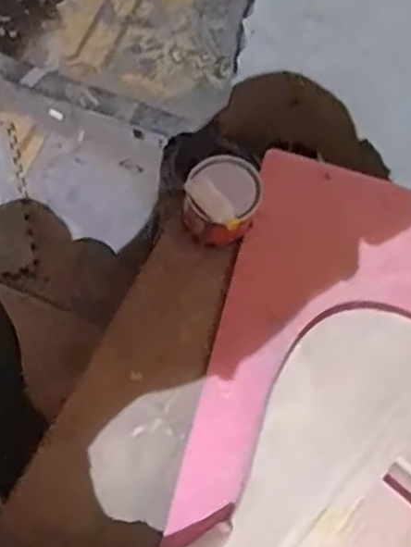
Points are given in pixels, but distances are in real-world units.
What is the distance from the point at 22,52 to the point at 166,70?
10.73 inches

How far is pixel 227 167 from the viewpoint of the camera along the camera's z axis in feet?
2.138

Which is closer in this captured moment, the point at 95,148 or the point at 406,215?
the point at 406,215

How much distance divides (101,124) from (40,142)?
4.52 inches

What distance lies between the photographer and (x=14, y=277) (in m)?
1.096

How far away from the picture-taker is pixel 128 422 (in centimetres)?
63.0

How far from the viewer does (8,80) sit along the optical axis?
1186 millimetres

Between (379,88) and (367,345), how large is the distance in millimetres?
454

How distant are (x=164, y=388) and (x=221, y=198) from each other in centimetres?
19.0

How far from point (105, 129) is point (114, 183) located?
11.1 centimetres

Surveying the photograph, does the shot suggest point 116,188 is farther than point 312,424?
Yes

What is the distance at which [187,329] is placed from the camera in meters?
0.665

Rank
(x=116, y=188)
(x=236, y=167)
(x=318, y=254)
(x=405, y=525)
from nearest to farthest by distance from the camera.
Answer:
(x=405, y=525)
(x=236, y=167)
(x=318, y=254)
(x=116, y=188)

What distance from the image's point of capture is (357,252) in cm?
72.1

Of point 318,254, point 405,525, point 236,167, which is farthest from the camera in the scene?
point 318,254

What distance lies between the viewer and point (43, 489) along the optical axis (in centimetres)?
59.9

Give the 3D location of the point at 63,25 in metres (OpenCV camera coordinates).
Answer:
(-0.280, -0.485, 1.295)

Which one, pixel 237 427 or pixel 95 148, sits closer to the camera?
pixel 237 427

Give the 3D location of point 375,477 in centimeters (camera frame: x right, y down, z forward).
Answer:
(14.3, 17.4, 58.2)

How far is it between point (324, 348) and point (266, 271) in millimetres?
108

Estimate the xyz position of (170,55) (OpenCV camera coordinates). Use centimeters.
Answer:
(-6.9, -41.7, 128.9)

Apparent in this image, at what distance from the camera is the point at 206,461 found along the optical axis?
0.618m

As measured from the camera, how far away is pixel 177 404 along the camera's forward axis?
0.641m
